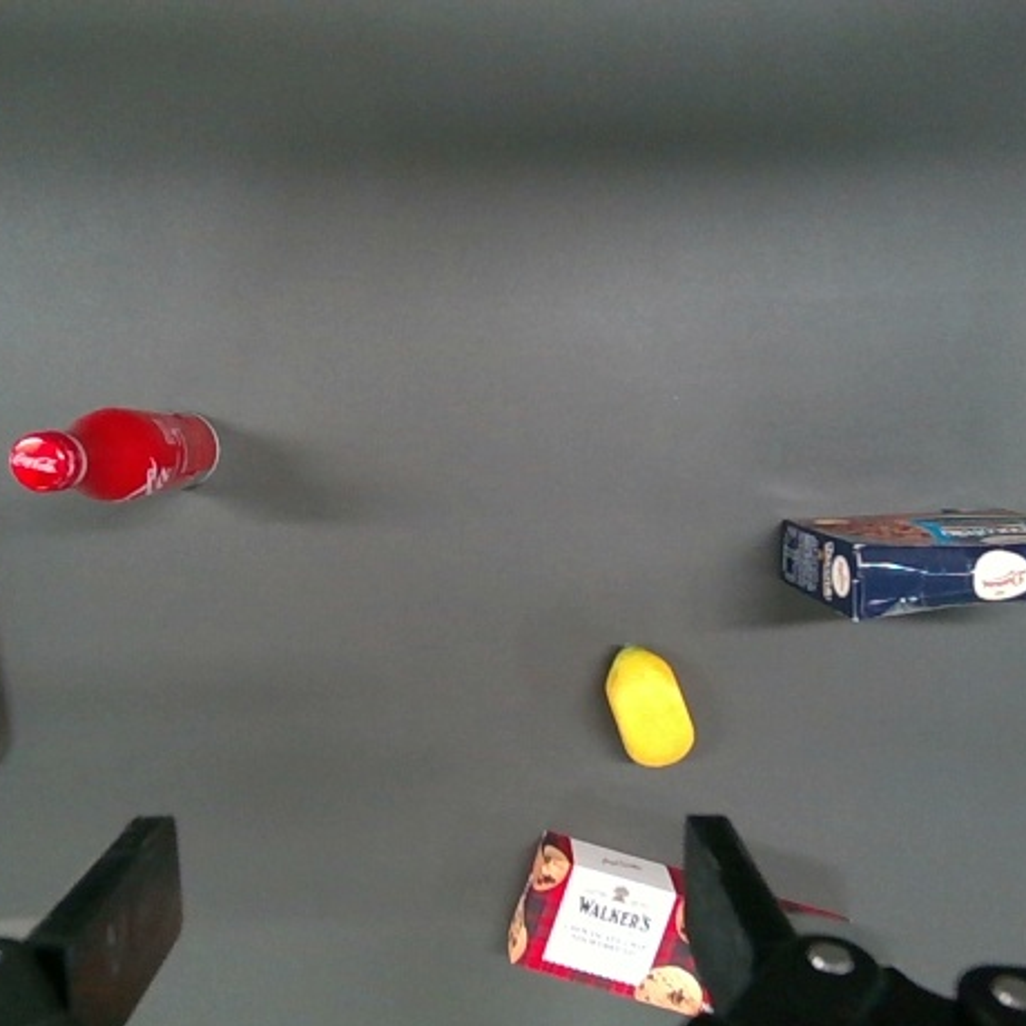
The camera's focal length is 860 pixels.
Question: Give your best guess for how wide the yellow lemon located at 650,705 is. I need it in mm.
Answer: 47

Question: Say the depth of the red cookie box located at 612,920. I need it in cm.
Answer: 56.9

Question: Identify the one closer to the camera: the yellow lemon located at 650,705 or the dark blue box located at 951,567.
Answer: dark blue box

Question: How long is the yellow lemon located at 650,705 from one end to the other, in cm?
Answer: 8.0

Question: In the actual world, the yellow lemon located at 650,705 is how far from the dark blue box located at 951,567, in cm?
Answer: 19.2

